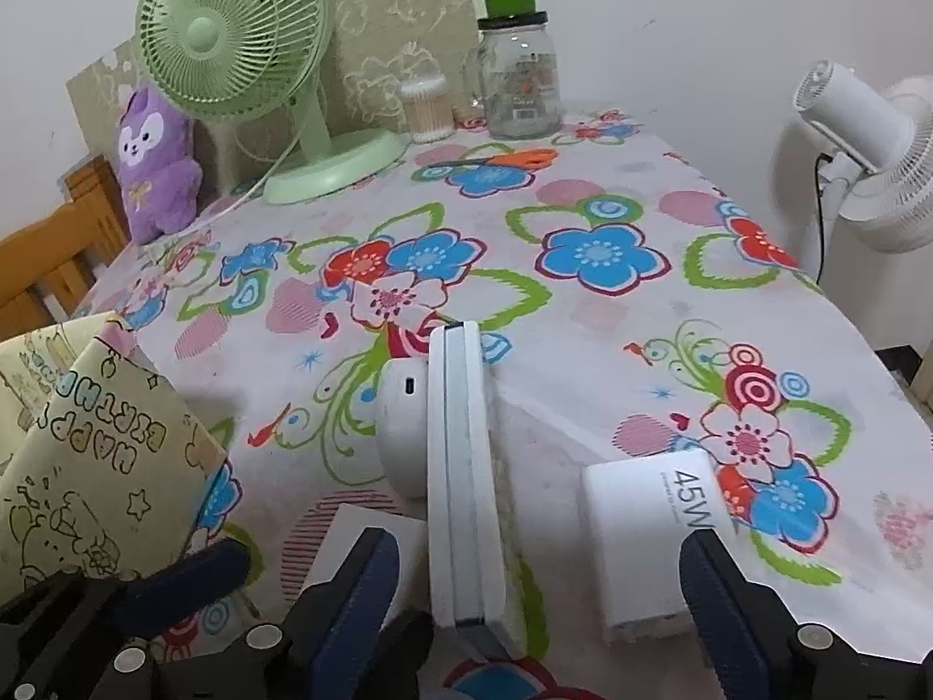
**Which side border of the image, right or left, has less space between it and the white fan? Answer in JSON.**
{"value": "right"}

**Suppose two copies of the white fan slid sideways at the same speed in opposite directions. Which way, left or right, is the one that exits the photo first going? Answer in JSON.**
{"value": "right"}

